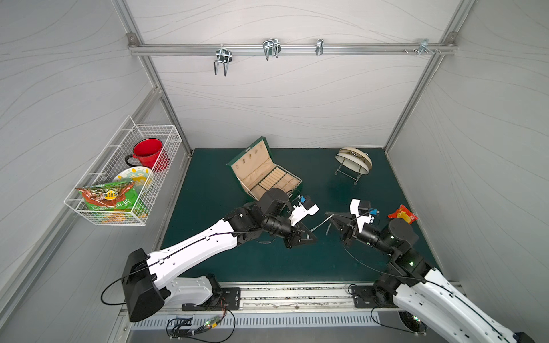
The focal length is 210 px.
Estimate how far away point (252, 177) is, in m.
1.00
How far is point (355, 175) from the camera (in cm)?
108.7
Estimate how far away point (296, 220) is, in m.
0.59
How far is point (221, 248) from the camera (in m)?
0.49
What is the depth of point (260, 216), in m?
0.55
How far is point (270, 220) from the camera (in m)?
0.58
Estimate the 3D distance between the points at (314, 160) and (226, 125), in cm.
51.3
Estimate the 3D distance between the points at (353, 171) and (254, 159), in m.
0.52
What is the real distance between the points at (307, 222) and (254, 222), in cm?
17.5
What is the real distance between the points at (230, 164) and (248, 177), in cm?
12.4
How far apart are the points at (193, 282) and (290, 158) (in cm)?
68.5
